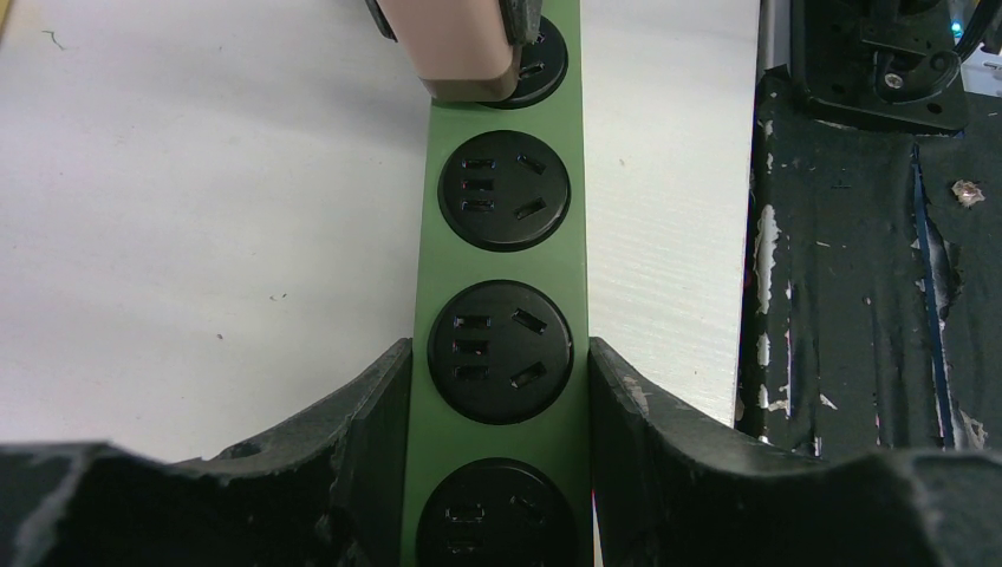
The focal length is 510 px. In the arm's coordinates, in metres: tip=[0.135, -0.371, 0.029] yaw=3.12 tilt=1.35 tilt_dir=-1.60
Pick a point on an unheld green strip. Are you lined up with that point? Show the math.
Unheld green strip: pixel (450, 442)
Spot straight below the gripper: (502, 348)
Error right in the picture ~ -0.012 m
Error up in the picture ~ -0.028 m
Picture right, in the arm's axes = (cos(yaw), sin(yaw)) = (cos(3.12), sin(3.12)) = (-1.000, 0.022)
Picture up, in the arm's axes = (-sin(yaw), cos(yaw)) = (-0.022, -1.000)
Move = error right * picture right + error up * picture up = -0.012 * (-1.000, 0.022) + (-0.028) * (-0.022, -1.000) = (0.013, 0.028) m
Target = tip + move = (0.135, -0.371) + (0.013, 0.028) = (0.148, -0.343) m
Length of the move = sqrt(0.013**2 + 0.028**2) = 0.031 m
Lined up (within 0.02 m)? 0.031 >= 0.02, so no
